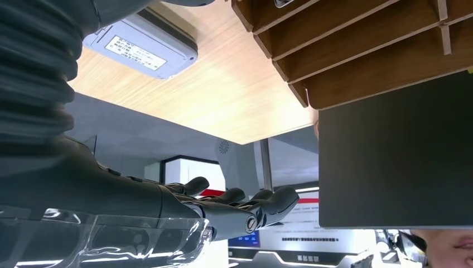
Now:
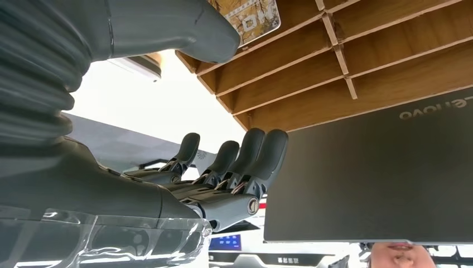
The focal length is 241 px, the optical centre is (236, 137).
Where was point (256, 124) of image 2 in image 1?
[313, 96]
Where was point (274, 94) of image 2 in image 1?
[341, 54]
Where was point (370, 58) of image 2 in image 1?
out of view
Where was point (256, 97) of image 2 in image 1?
[319, 61]
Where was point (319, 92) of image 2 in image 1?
[393, 53]
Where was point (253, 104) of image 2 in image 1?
[316, 68]
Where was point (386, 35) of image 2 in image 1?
out of view
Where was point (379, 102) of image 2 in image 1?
out of view
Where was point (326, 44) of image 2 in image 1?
out of view
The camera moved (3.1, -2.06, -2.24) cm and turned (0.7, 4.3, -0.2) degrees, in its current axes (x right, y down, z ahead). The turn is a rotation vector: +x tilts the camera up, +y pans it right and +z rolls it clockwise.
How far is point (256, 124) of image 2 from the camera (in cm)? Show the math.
In image 1: (313, 96)
Lens distortion: small
With the camera's turn undone = (313, 96) rotated by (-0.7, -4.3, 0.2) degrees = (294, 100)
Shift in x = 294 - 256 = 38 px
Pixels from centre = 294 - 236 = 58 px
Depth = (focal length × move right - pixels from centre × move ahead) / shift = (241 × 3.1 - 58 × (-2.24)) / 38 = (747.1 - (-129.92)) / 38 = 877.02 / 38 = 23.1 cm
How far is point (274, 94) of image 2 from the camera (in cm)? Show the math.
In image 1: (341, 54)
Lens distortion: small
With the camera's turn undone = (341, 54) rotated by (-0.7, -4.3, 0.2) degrees = (320, 60)
Shift in x = 320 - 274 = 46 px
Pixels from centre = 320 - 236 = 84 px
Depth = (focal length × move right - pixels from centre × move ahead) / shift = (241 × 3.1 - 84 × (-2.24)) / 46 = (747.1 - (-188.16)) / 46 = 935.26 / 46 = 20.3 cm
